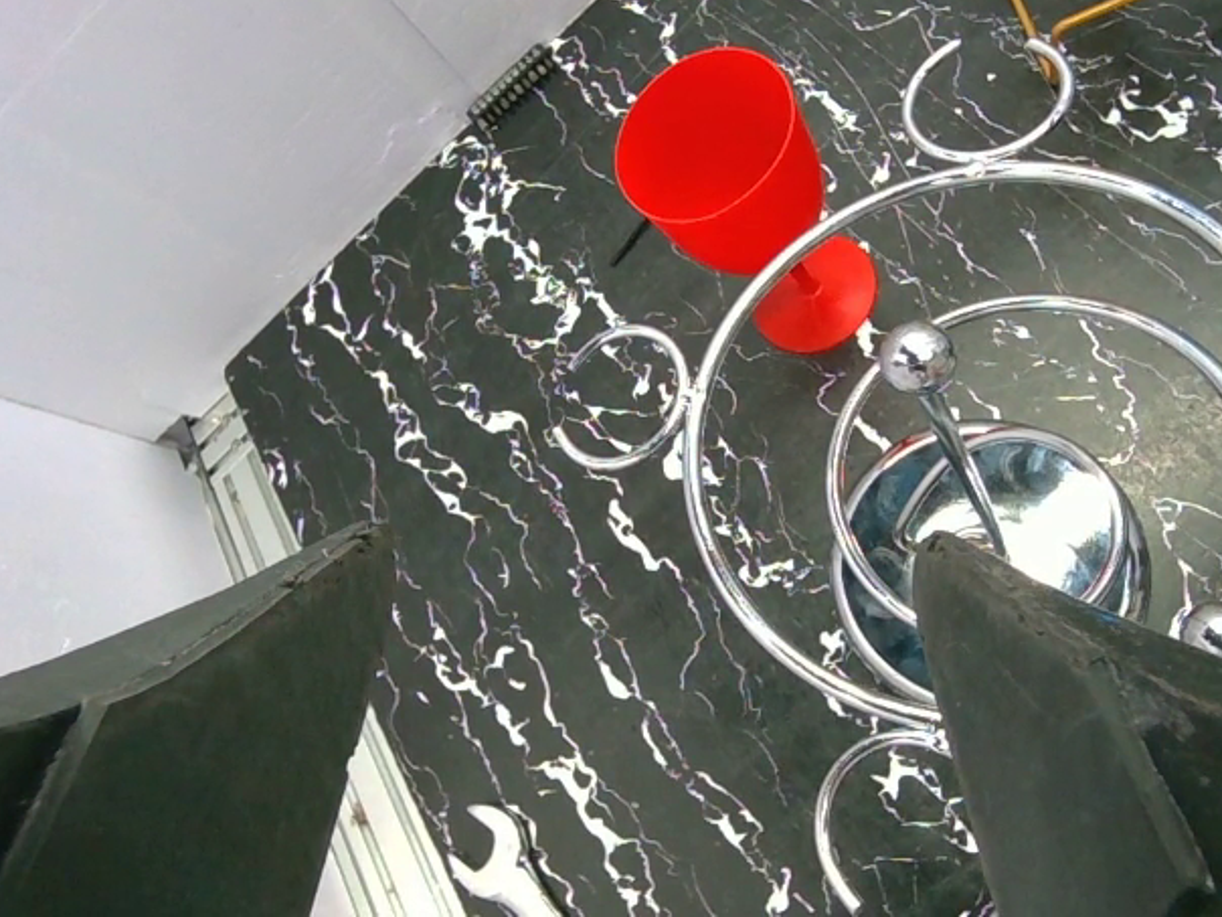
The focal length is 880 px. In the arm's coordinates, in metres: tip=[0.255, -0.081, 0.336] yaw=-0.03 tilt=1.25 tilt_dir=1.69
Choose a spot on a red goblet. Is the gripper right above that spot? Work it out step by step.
Red goblet: pixel (719, 169)
Spot straight below the gripper: (916, 676)
Offset right in the picture ≈ -0.056 m
Offset up in the picture ≈ 0.231 m
Picture right, in the arm's axes = (cos(yaw), sin(yaw)) = (cos(-0.03), sin(-0.03)) = (1.000, -0.030)
Picture up, in the arm's axes = (-sin(yaw), cos(yaw)) = (0.030, 1.000)
Move = offset right × picture right + offset up × picture up = -0.056 × (1.000, -0.030) + 0.231 × (0.030, 1.000) = (-0.049, 0.233) m
New position = tip + move = (0.255, -0.081) + (-0.049, 0.233) = (0.206, 0.152) m
Distance to move = √((-0.049)² + 0.233²) = 0.238 m
Lined up (within 0.02 m)? 0.238 ≥ 0.02, so no
